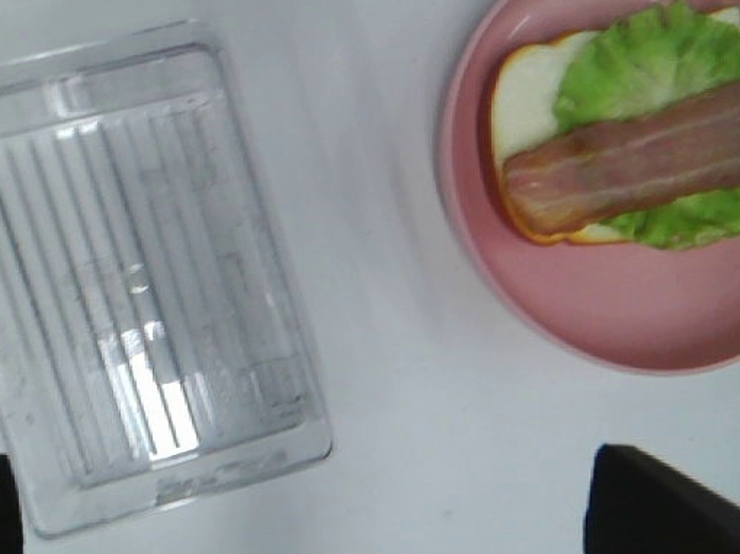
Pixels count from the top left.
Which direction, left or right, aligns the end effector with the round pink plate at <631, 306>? Right for the round pink plate at <631, 306>.
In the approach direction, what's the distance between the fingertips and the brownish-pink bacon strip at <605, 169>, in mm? About 229 mm, forward only.
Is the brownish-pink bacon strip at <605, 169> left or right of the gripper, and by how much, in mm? About 142 mm right, I think.
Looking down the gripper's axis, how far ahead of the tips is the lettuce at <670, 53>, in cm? About 25.7 cm.
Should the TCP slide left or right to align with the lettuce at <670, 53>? The answer is right.
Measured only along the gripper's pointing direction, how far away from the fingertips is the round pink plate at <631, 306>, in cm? Around 23.8 cm to go.
